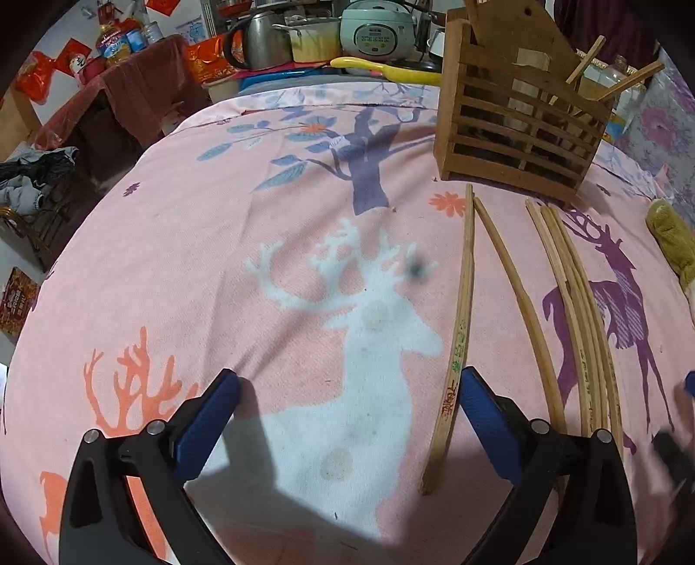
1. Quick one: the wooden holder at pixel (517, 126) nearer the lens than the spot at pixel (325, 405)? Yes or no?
No.
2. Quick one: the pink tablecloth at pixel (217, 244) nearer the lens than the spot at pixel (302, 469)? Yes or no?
No.
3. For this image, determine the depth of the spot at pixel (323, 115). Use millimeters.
It's about 267 mm away.
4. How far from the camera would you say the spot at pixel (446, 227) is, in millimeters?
Approximately 159 mm.
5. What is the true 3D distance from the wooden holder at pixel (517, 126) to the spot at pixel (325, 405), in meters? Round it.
Estimated: 0.23 m.
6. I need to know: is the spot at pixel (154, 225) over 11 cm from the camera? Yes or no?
Yes.
